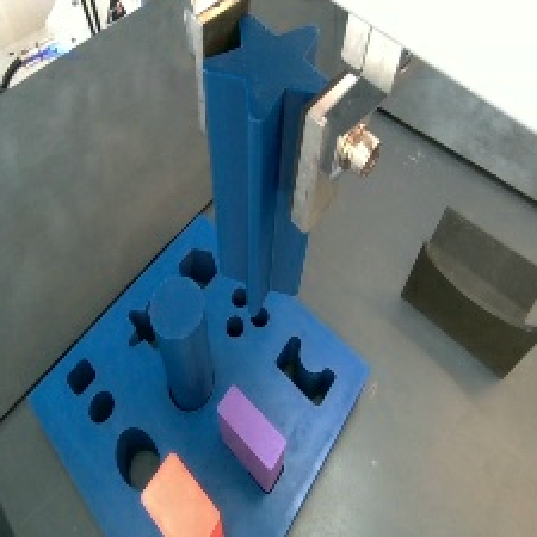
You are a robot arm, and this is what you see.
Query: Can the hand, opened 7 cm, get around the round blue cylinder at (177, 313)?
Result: yes
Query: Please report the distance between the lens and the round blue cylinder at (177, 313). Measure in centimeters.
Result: approx. 26.9 cm
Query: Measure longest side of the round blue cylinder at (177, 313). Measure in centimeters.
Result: approx. 10.4 cm
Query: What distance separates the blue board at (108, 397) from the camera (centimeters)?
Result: approx. 35.2 cm
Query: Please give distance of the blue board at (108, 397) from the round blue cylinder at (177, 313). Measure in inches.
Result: approx. 5.4 in
